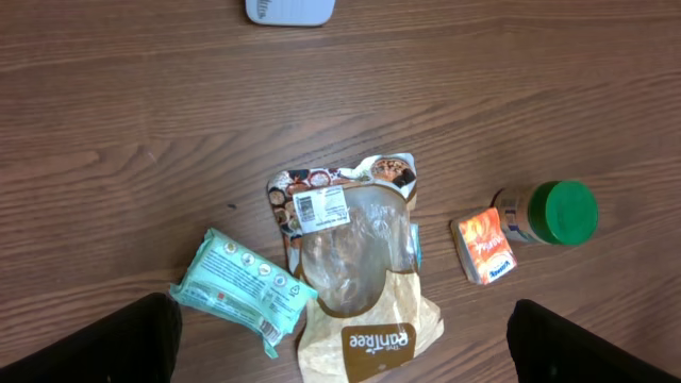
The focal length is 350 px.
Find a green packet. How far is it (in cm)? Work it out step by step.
Position in the image: (235, 286)
Edges: (191, 262), (295, 324)
Size in the image = √((295 − 191)² + (324 − 262)²) = 121 px
Physical size ≈ 11.7 cm
Depth = focal length × physical size ÷ size in the image = 350 × 11.7 ÷ 121 = 33.8 cm
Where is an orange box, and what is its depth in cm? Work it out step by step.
Position in the image: (485, 254)
Edges: (472, 217), (495, 279)
Size in the image = √((495 − 472)² + (279 − 217)²) = 66 px
Physical size ≈ 7.3 cm
Depth = focal length × physical size ÷ size in the image = 350 × 7.3 ÷ 66 = 38.7 cm
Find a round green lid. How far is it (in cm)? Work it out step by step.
Position in the image: (564, 205)
Edges: (528, 213), (597, 213)
Size in the image = 597 − 528 = 69 px
Physical size ≈ 7.1 cm
Depth = focal length × physical size ÷ size in the image = 350 × 7.1 ÷ 69 = 36.0 cm
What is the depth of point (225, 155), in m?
0.35
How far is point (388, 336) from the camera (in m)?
0.32
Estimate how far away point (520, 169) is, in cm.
43.3
